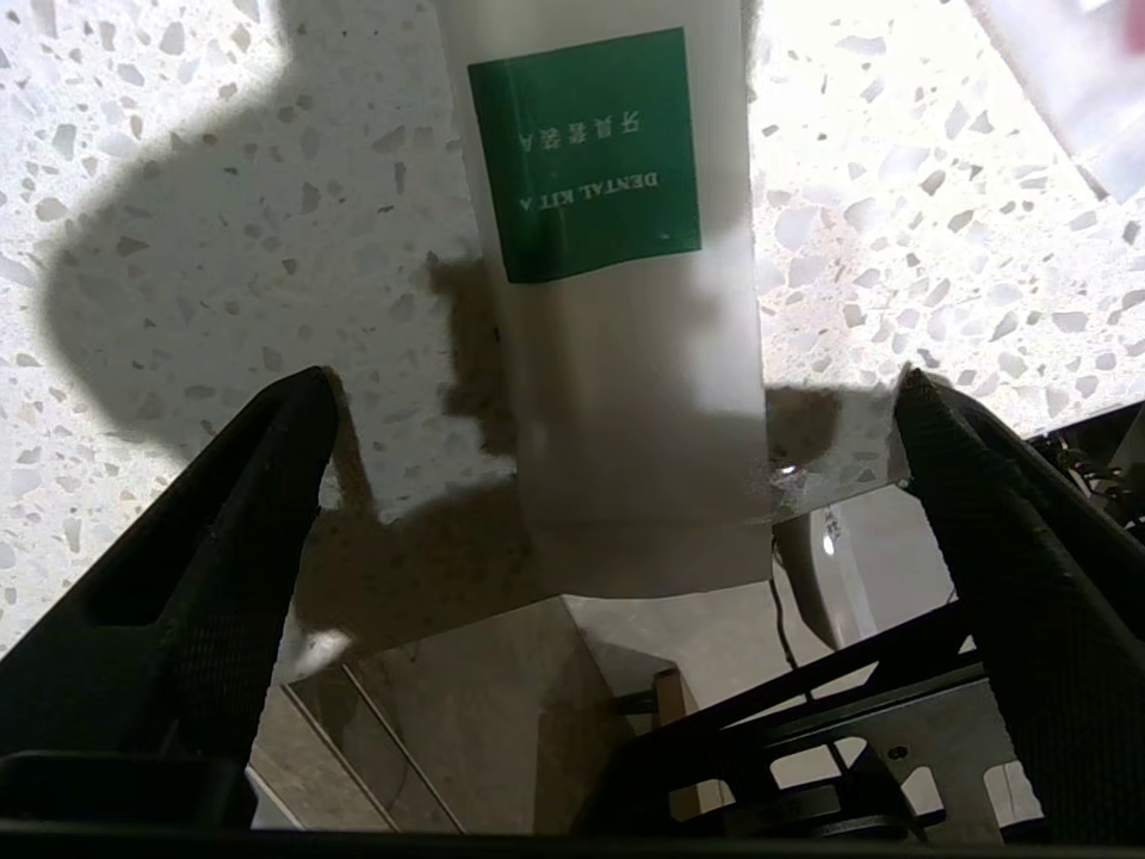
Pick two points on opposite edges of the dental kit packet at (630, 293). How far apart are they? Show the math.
Real size ≈ 3.8 cm
Edge pixels: (497, 301), (754, 286)
Size in the image = sqrt((754 - 497)^2 + (301 - 286)^2) = 257 px
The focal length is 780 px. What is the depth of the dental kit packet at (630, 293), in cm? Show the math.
Distance from the camera = focal length * real size / size in the image = 780 * 3.8 / 257 = 11.5 cm
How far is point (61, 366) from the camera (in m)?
0.13
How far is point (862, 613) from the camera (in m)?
0.82
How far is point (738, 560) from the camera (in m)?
0.13
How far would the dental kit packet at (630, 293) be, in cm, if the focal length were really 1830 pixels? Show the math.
Distance from the camera = focal length * real size / size in the image = 1830 * 3.8 / 257 = 27.1 cm
